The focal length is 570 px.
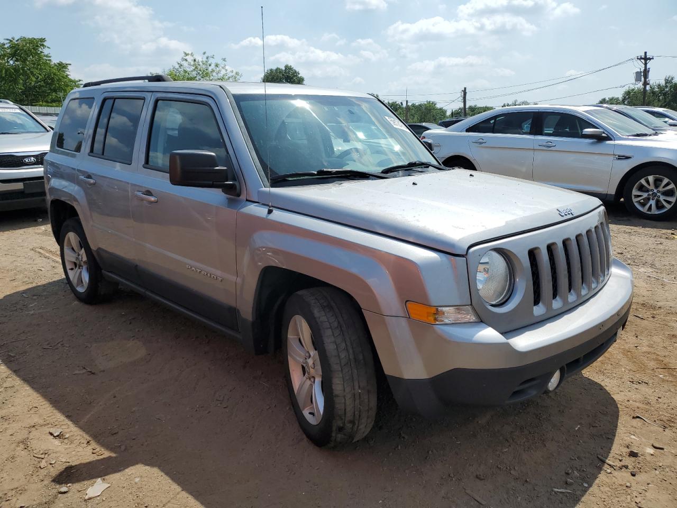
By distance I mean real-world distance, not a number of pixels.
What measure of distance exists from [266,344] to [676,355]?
2.79 meters

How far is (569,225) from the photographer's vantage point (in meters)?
2.85

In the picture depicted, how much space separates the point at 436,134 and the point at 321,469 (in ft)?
26.6

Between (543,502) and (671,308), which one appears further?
(671,308)

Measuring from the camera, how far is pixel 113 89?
4.58 metres

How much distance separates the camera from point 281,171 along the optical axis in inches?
129

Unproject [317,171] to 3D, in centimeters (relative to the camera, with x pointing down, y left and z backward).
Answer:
(-48, 12, -335)

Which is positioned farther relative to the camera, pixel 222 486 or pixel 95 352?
pixel 95 352

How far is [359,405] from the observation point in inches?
107

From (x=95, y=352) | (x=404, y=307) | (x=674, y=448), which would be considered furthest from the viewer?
(x=95, y=352)

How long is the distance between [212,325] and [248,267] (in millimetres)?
642

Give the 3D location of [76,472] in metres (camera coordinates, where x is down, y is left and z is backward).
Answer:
(1.10, 1.31, -2.88)

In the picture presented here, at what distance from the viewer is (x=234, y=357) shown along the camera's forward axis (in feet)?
13.5

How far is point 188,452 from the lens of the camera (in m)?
3.02

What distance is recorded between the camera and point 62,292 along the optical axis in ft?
18.5

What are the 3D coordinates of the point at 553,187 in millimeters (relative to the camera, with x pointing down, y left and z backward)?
(-416, -1349, -3602)

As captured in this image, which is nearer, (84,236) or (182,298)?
(182,298)

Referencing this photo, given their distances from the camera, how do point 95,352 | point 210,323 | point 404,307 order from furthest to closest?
point 95,352 > point 210,323 > point 404,307

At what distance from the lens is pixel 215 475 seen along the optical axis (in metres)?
2.82

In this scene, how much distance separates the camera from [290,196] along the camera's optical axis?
9.98 ft

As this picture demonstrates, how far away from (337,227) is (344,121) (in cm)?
131

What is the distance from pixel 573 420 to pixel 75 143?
447 centimetres

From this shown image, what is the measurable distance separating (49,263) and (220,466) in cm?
486
